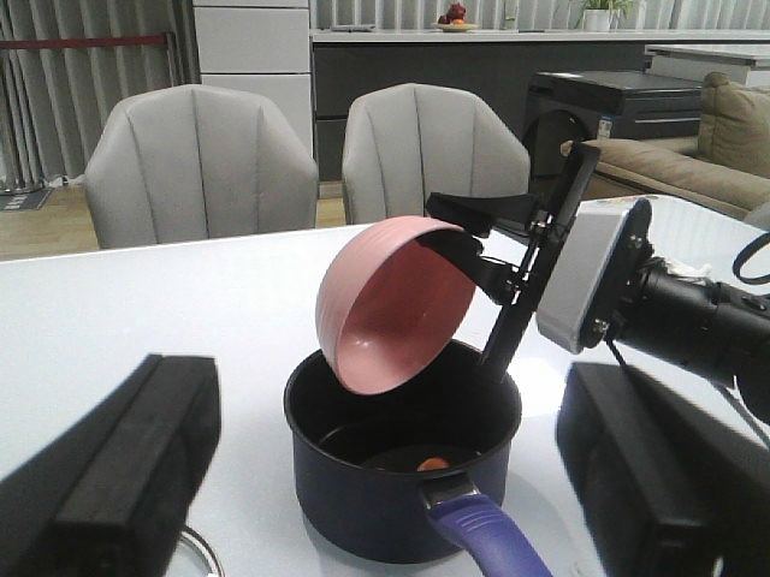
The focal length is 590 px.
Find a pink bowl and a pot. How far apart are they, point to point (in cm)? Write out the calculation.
Pink bowl: pixel (394, 301), depth ≈ 44.4 cm
Pot: pixel (373, 492), depth ≈ 36.4 cm
Difference in the image plane ≈ 11.3 cm
Depth difference = 44.4 − 36.4 = 8.0 cm
Total distance = √(difference in the image plane² + depth difference²) = √(11.3² + 8.0²) = 13.8 cm
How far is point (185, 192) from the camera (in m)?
1.342
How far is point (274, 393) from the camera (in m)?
0.563
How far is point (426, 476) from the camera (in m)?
0.356
